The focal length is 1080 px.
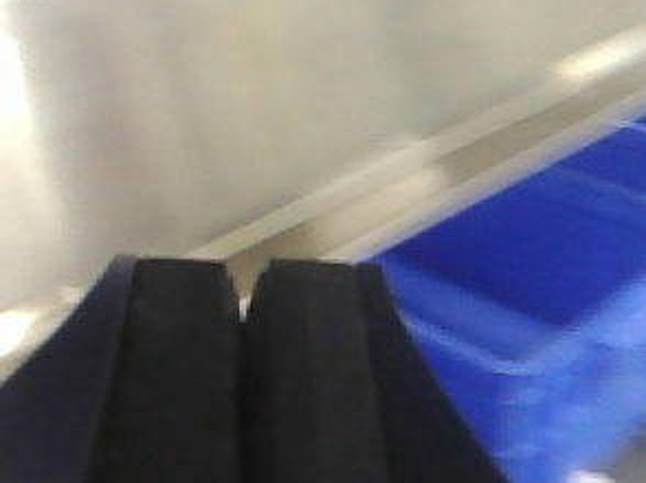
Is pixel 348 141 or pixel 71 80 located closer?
pixel 71 80

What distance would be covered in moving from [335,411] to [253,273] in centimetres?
16.2

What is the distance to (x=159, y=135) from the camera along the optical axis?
222mm

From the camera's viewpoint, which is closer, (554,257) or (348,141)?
(348,141)

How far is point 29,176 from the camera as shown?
199 mm

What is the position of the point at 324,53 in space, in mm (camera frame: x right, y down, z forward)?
(1, -45, 256)

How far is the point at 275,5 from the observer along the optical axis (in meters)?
0.241

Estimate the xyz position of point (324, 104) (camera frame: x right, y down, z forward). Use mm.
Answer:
(0, -33, 260)

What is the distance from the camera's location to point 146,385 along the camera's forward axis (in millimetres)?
94

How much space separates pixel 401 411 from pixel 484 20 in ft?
0.739

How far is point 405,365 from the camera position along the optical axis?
0.337 ft

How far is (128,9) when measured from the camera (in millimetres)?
209

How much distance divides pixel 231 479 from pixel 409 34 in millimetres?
210

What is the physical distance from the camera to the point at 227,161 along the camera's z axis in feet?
0.783

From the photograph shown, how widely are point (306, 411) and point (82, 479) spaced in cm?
2.2

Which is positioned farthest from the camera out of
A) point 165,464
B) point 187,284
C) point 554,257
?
point 554,257

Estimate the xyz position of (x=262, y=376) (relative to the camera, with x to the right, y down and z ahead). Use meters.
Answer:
(-0.005, 0.012, 0.098)

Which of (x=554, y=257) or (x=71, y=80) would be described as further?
(x=554, y=257)

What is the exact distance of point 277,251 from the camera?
26.3 cm

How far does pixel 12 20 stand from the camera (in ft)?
0.628

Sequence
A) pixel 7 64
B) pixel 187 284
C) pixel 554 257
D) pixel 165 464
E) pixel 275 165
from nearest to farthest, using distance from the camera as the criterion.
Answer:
pixel 165 464 < pixel 187 284 < pixel 7 64 < pixel 275 165 < pixel 554 257
